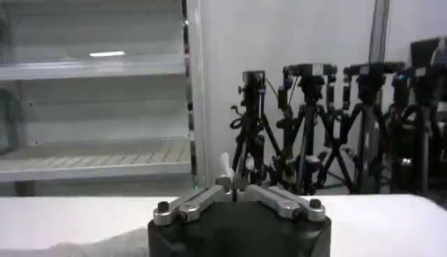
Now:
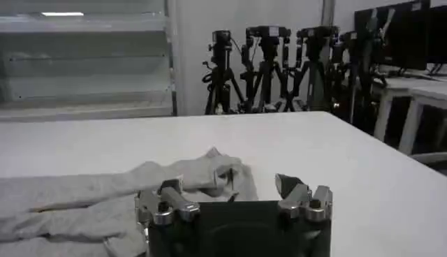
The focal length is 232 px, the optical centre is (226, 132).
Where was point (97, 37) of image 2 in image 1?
[117, 79]
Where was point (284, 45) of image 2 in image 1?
[329, 84]
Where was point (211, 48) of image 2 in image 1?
[241, 91]
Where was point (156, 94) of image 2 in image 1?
[176, 142]
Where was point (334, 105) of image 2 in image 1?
[403, 161]
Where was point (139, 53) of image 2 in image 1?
[160, 95]
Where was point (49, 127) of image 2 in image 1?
[15, 210]
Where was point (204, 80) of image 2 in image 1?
[232, 126]
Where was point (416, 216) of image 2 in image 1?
out of view
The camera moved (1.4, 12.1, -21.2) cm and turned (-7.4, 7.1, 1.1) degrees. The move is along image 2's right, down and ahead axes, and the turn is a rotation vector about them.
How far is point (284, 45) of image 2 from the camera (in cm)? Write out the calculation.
Same point in image 1: (329, 84)
Lens distortion: small
With the camera's turn undone = (329, 84) rotated by (7.4, -7.1, -1.1) degrees = (298, 53)
Shift in x = 298 - 284 = 14 px
Pixels from centre = 298 - 226 = 72 px
Depth = (focal length · move right - pixels from centre · move ahead) / shift = (232 · 1.4 - 72 · (-21.2)) / 14 = (324.8 - (-1526.4)) / 14 = 1851.2 / 14 = 132.2 cm
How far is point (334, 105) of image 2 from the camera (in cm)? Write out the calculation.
Same point in image 1: (403, 161)
Lens distortion: small
With the camera's turn undone = (403, 161) rotated by (7.4, -7.1, -1.1) degrees = (361, 127)
Shift in x = 361 - 334 = 27 px
Pixels from centre = 361 - 226 = 135 px
Depth = (focal length · move right - pixels from centre · move ahead) / shift = (232 · 1.4 - 135 · (-21.2)) / 27 = (324.8 - (-2862)) / 27 = 3186.8 / 27 = 118.0 cm
